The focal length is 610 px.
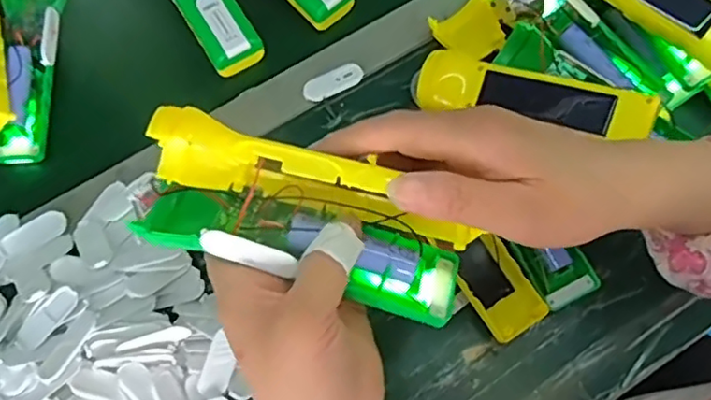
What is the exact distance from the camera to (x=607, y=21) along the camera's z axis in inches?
18.34

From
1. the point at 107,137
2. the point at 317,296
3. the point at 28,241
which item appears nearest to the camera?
the point at 317,296

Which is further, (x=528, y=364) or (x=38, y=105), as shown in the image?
(x=38, y=105)

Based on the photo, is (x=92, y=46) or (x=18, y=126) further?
(x=92, y=46)

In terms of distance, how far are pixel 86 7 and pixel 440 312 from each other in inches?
17.00

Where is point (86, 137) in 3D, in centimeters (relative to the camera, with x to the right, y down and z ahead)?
(-22.0, -5.1, 50.0)

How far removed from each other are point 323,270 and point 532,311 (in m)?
0.205

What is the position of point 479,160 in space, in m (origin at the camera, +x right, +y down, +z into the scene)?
(0.056, -0.018, 0.274)

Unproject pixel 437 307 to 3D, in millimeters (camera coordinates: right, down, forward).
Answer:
(41, 53, 305)

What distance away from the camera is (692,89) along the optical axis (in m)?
0.442

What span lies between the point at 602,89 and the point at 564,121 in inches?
1.27

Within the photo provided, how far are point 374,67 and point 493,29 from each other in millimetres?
98

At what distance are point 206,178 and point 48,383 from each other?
0.189 meters

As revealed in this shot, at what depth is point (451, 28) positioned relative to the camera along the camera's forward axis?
48.3cm

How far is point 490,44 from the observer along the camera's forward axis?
0.485m

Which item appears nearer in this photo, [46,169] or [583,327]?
[583,327]

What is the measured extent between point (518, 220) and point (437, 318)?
0.216 ft

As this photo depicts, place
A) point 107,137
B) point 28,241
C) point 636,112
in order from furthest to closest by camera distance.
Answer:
point 107,137 > point 28,241 > point 636,112

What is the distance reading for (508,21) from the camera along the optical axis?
18.23 inches

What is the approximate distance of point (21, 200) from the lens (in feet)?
1.553

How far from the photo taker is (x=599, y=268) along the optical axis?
0.431m

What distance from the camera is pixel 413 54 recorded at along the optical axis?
49.1cm

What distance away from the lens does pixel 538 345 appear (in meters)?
0.420
